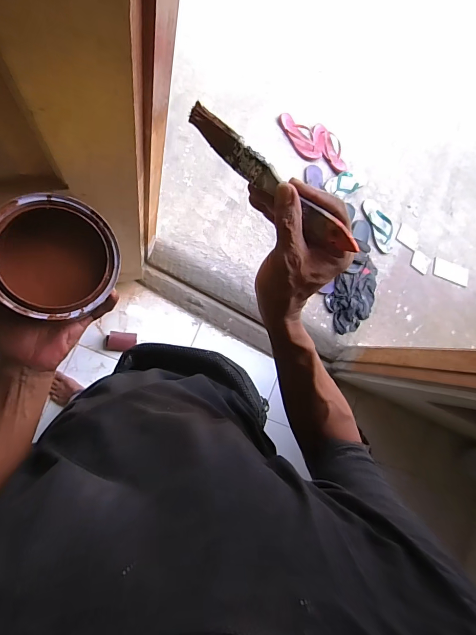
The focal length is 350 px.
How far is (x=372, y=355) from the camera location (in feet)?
4.041

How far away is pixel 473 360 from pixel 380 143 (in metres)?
1.140

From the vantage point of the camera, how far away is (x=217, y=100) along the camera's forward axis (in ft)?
4.572

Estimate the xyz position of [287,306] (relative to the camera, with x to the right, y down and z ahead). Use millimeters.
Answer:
(47, -11, 331)

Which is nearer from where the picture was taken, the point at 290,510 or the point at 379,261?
the point at 290,510

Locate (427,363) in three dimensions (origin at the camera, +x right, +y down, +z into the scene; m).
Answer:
(0.560, 0.135, 1.040)

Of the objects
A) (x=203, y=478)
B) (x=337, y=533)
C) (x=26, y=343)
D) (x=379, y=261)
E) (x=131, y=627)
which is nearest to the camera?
(x=131, y=627)

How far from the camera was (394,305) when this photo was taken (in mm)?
1477

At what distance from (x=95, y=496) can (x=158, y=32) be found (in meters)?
0.439

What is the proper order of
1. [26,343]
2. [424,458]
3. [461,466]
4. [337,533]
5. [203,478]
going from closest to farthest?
1. [337,533]
2. [203,478]
3. [26,343]
4. [461,466]
5. [424,458]

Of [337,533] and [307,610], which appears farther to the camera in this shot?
[337,533]

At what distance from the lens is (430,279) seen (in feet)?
4.966

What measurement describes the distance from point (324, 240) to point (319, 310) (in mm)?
1115

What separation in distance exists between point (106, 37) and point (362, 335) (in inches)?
52.73

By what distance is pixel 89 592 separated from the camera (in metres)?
0.207

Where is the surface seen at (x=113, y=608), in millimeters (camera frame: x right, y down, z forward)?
(-70, 164, 199)

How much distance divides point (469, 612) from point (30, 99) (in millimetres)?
504

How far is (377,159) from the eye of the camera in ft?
5.137

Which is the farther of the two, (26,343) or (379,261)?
(379,261)

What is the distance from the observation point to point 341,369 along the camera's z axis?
55.46 inches

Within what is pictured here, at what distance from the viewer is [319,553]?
23.7cm

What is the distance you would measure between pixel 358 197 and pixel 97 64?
4.581 feet

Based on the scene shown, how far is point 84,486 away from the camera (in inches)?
11.11
